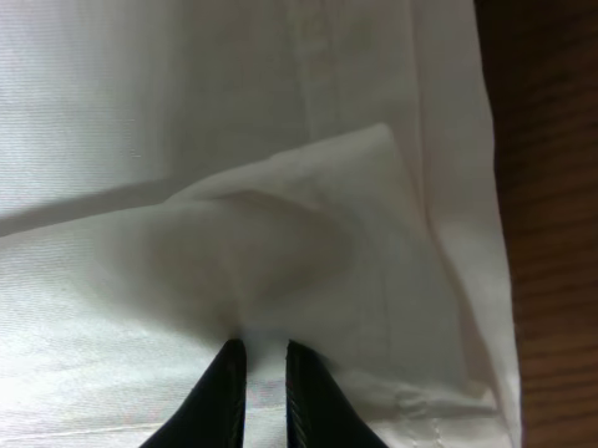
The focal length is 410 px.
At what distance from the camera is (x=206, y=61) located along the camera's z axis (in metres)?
0.07

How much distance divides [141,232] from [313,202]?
3.6cm

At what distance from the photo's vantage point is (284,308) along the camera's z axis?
0.09 metres

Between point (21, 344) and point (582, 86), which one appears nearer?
point (582, 86)

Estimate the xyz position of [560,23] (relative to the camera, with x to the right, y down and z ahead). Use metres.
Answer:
(0.043, -0.033, 0.070)

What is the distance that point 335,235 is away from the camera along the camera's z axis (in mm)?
83

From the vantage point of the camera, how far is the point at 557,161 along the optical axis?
78 millimetres

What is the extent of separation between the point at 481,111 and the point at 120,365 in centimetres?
9.7

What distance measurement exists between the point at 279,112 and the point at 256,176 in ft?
0.04

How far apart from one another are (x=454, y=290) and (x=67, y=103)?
0.285ft

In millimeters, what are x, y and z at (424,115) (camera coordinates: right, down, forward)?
(23, -20, 75)

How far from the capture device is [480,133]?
0.08m

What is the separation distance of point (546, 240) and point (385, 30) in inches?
2.06

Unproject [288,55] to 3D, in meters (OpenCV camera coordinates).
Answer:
(-0.002, -0.030, 0.072)

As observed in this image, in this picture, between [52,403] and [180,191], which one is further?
[52,403]

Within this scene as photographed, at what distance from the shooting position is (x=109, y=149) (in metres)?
0.08

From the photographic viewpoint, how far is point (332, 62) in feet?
0.24

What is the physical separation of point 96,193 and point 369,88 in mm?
58

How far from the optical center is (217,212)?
8.1cm

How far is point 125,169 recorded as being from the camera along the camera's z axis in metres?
0.08

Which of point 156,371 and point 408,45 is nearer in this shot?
point 408,45
